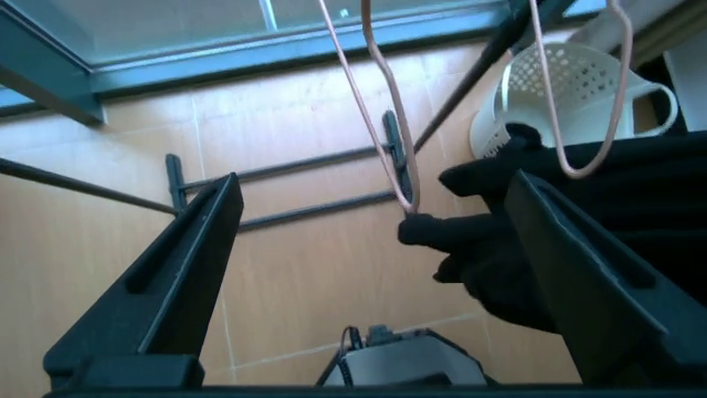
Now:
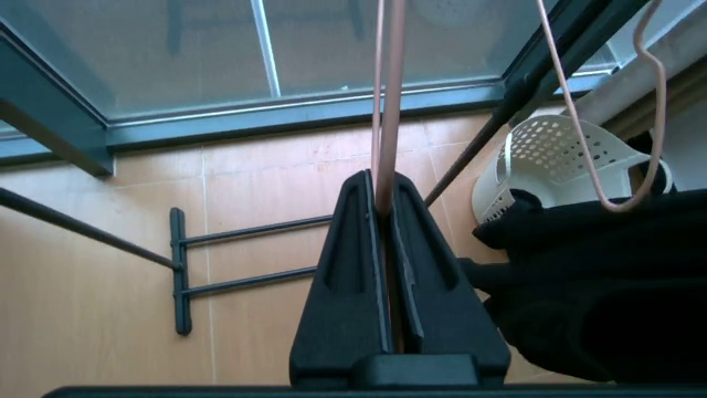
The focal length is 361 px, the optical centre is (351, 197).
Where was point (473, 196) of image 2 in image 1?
[471, 131]
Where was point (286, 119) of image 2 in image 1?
[276, 56]
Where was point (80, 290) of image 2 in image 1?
[89, 237]
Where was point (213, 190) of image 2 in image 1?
[207, 135]
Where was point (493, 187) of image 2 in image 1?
[490, 122]
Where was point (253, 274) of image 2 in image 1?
[253, 217]
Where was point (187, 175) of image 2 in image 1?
[179, 119]
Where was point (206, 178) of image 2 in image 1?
[198, 122]
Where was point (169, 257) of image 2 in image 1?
[170, 203]
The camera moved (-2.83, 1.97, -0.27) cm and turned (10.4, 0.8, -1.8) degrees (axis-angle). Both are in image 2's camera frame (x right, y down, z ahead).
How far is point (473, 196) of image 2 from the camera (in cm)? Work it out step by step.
Same point in image 1: (471, 131)
Lens distortion: small
Without the rotation = (471, 131) rotated by (-10.4, -0.8, 1.8) degrees = (465, 201)
Disparity in x = 465 - 473 = -8 px, too small to triangulate
Depth by eye ≈ 127.1 cm
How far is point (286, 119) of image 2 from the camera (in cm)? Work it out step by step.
Same point in image 1: (276, 56)
Lens distortion: small
Without the rotation = (276, 56) rotated by (-10.4, -0.8, 1.8) degrees = (278, 125)
Disparity in x = 278 - 286 = -8 px, too small to triangulate
Depth by eye ≈ 127.4 cm
